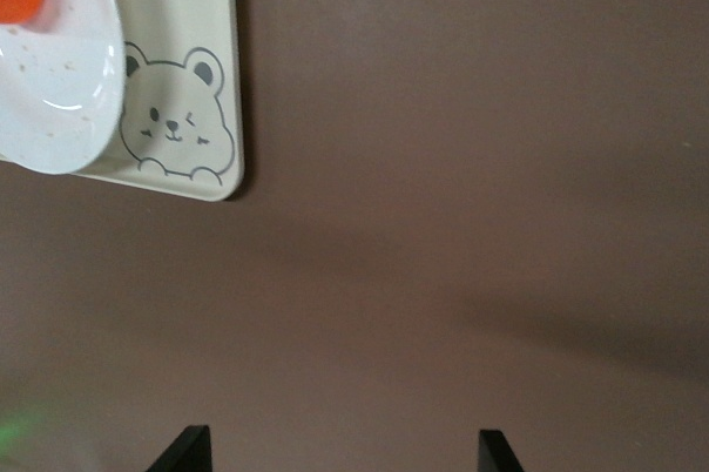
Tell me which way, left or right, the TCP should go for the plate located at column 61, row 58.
Pretty sure it's left.

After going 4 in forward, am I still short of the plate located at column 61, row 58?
Yes

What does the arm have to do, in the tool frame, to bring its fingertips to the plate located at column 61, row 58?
Go 9.9 in left, 8.4 in up and 9.4 in forward.

